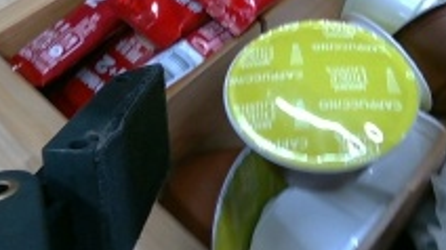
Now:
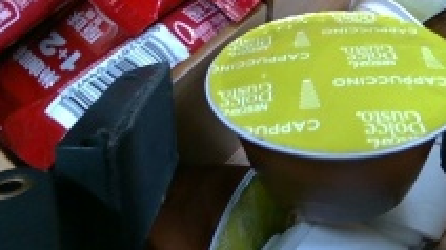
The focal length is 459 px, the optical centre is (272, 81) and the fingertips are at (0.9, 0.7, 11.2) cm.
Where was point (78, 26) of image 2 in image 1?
[123, 51]
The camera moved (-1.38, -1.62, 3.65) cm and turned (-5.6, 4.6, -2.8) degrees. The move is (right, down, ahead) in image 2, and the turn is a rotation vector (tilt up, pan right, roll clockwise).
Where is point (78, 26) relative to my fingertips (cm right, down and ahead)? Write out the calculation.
Same point in image 1: (123, 51)
Lens distortion: small
With the camera's turn undone = (123, 51) rotated by (5.6, -4.6, 2.8) degrees = (82, -5)
Disparity in y = -5 - 26 = -31 px
Pixels from centre = -5 - 81 = -86 px
Depth = (focal length · move down - pixels from centre · move ahead) / disparity = (459 · (-1.62) - (-86) · 3.65) / (-31) = (-743.58 - (-313.9)) / (-31) = -429.68 / (-31) = 13.9 cm
Right of the camera = (x - centre x) · depth / focal length = (78 - 272) · 13.9 / 459 = -5.9 cm
Down from the camera = (y - centre y) · depth / focal length = (26 - 81) · 13.9 / 459 = -1.7 cm
Offset = (right, down, depth) - fingertips = (-5.9, -1.7, 13.9) - (0.9, 0.7, 11.2) = (-6.8, -2.4, 2.7) cm
Would the fingertips close on that exact spot? no
